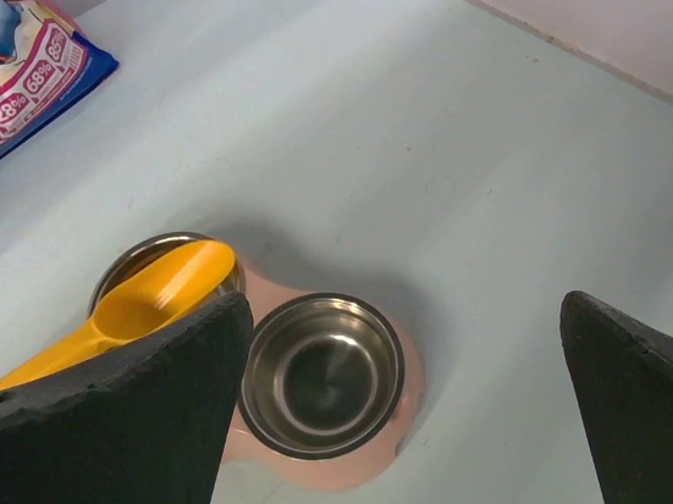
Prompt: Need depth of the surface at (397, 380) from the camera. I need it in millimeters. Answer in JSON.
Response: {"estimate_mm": 409}

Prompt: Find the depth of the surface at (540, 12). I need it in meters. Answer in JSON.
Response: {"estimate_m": 0.640}

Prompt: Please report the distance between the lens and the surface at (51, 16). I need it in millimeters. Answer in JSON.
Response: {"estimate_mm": 625}

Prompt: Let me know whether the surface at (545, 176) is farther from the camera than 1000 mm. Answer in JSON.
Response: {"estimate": false}

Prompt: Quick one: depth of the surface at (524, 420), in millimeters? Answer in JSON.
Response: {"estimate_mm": 425}

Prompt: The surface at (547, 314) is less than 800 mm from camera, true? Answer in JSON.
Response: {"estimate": true}

